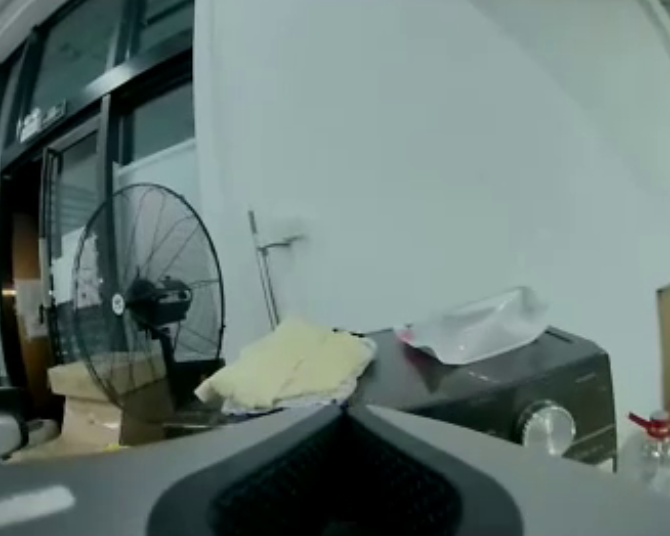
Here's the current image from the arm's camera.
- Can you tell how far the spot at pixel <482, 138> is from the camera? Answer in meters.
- 1.004m
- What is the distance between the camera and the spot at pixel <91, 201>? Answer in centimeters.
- 175.9cm
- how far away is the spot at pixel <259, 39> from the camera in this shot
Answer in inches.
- 47.0in
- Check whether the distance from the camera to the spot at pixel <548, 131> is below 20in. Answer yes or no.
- no
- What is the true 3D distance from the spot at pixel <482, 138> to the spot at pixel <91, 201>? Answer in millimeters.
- 2293mm
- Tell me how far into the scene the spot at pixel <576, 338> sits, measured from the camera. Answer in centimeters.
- 34.2cm
